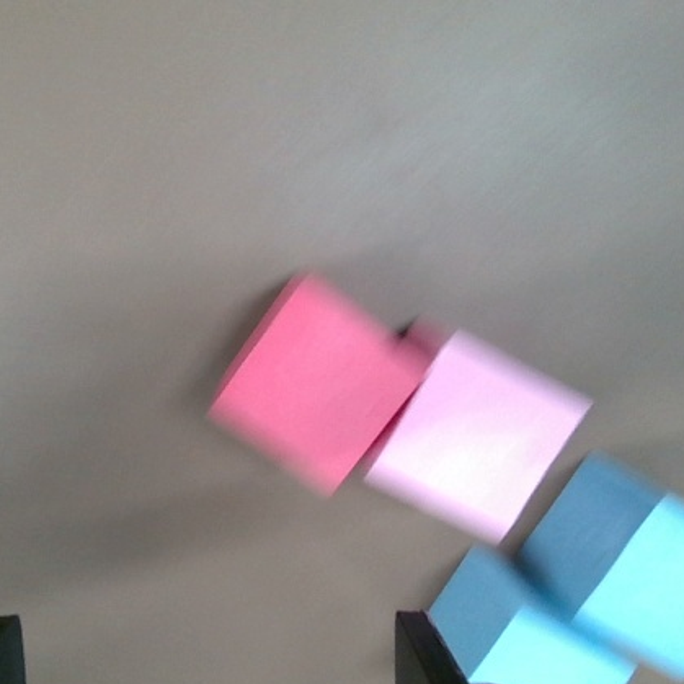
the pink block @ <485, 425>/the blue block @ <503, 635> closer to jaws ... the pink block
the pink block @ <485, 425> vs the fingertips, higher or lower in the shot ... higher
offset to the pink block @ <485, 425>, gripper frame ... 10.1 cm right, 3.8 cm up and 8.3 cm forward
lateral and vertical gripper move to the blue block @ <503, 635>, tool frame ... 11.8 cm right and 5.4 cm down
